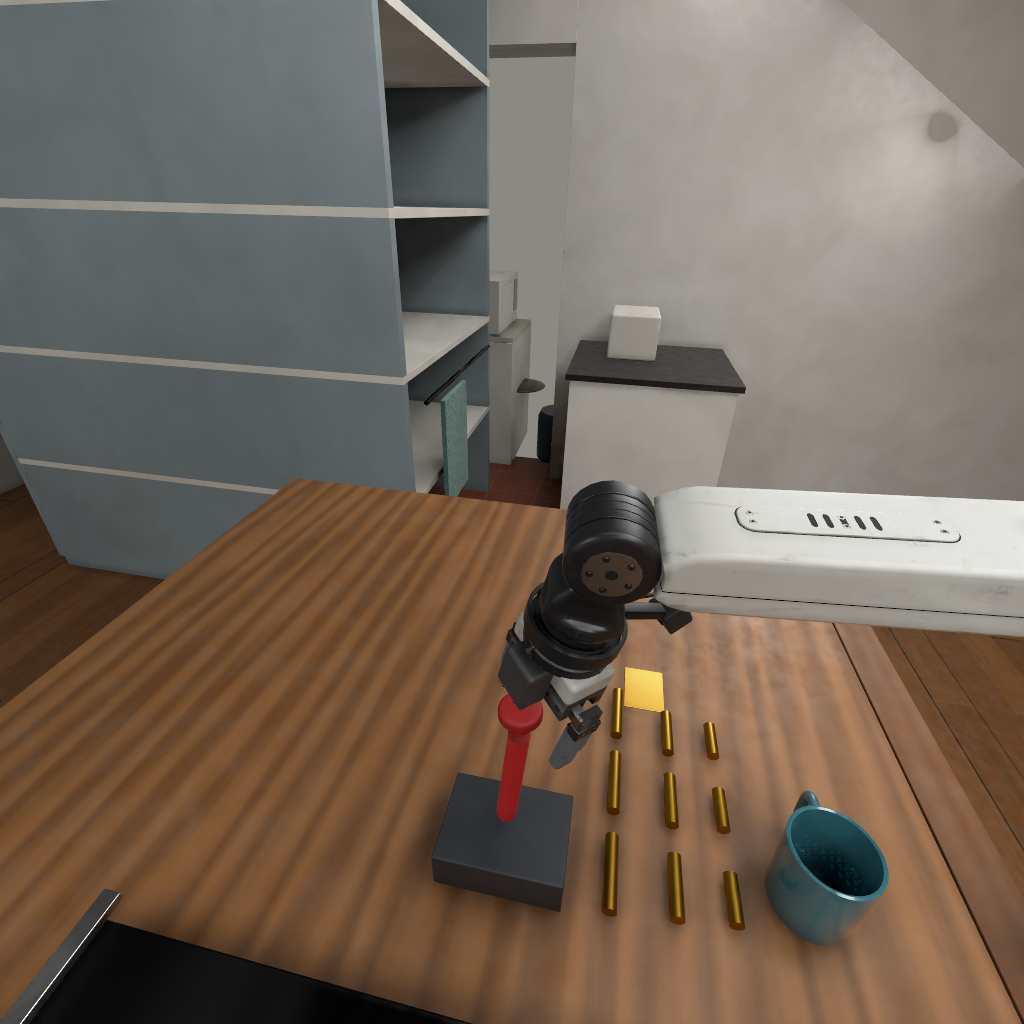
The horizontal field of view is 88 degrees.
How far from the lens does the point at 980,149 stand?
2339mm

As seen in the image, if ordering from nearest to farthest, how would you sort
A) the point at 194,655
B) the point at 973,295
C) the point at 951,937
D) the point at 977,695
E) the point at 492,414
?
1. the point at 951,937
2. the point at 194,655
3. the point at 977,695
4. the point at 973,295
5. the point at 492,414

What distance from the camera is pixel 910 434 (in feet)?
9.724

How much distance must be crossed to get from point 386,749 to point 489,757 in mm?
142

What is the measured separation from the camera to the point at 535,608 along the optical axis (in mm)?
357

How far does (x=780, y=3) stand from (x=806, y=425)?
6.313 feet

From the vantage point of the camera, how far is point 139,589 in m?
2.482

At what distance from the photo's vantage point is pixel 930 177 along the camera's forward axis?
2418 mm

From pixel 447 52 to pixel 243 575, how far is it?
1931 mm

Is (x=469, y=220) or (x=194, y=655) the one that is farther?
(x=469, y=220)

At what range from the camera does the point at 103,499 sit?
237.0 centimetres

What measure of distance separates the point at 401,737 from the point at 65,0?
2.156 meters

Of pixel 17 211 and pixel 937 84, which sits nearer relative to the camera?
pixel 17 211

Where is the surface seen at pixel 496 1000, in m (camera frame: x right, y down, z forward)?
(-0.015, 0.459, 0.498)

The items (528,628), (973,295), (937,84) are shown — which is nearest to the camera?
(528,628)

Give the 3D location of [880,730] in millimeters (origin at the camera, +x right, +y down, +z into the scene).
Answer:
(534, 317, 769)

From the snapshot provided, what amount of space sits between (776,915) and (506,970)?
11.44 inches

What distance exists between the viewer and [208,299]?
5.919ft

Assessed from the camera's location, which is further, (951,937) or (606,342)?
(606,342)

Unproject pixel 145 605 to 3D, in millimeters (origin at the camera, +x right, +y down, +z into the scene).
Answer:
(-672, 171, 972)

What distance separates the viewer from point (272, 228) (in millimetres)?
1647

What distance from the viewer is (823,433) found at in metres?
3.055

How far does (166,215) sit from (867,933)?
2323 mm
